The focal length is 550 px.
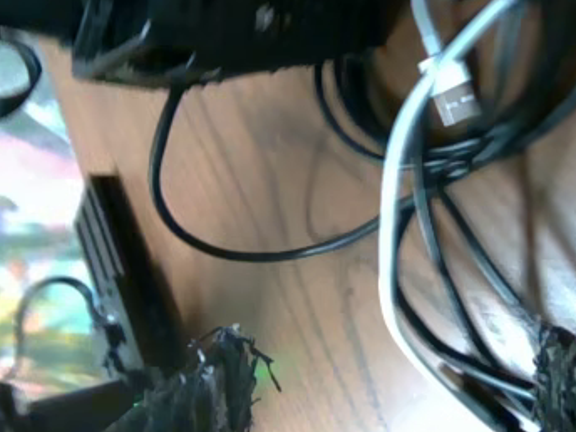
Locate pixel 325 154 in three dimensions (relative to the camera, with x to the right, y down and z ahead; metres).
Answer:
(0.018, -0.029, 0.255)

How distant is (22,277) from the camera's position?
3.512ft

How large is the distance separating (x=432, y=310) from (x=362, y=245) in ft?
0.149

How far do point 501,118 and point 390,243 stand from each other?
0.068m

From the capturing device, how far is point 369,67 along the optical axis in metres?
0.229

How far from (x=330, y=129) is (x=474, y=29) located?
0.298ft

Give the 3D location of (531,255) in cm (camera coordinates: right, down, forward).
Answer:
(8.1, 1.3, 17.0)

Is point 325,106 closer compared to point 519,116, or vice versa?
point 519,116

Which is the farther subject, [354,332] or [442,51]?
[354,332]

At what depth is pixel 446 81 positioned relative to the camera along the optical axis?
0.186 meters

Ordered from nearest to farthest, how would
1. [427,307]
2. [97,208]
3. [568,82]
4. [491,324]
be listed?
[568,82], [491,324], [427,307], [97,208]

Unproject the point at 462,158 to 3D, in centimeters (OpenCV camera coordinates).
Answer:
(6.2, -2.0, 18.6)

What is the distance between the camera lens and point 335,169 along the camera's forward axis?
9.83 inches

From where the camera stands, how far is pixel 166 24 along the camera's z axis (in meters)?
0.151

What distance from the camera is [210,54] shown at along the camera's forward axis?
164 millimetres

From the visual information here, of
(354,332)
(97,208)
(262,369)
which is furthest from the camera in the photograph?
(97,208)

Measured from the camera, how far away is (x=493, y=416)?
0.187 metres

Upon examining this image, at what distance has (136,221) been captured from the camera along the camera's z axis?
44.3cm

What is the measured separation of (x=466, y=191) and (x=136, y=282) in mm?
287

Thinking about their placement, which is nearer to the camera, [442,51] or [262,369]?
[442,51]

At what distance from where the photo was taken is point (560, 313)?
164 millimetres

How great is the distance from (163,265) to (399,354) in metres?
0.227

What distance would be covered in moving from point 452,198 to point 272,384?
15.8cm
